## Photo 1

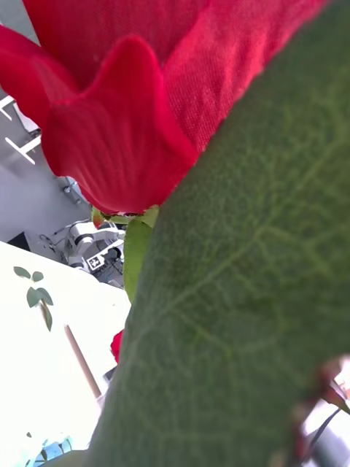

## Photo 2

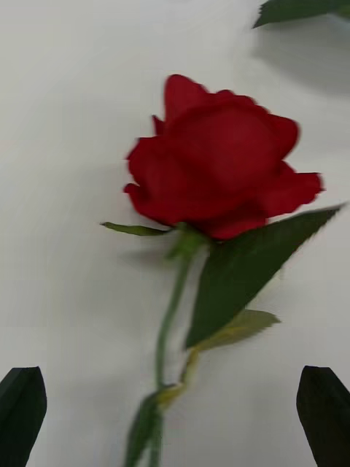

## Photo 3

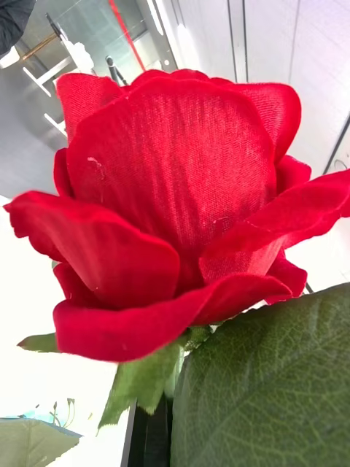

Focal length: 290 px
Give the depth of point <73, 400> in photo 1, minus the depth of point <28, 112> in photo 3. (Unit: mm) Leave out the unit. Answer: -2885
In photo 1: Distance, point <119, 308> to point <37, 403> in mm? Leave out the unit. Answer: 422
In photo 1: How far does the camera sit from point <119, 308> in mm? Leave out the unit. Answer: 850
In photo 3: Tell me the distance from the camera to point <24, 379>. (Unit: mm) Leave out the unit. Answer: 367
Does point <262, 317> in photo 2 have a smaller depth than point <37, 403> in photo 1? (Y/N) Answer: Y
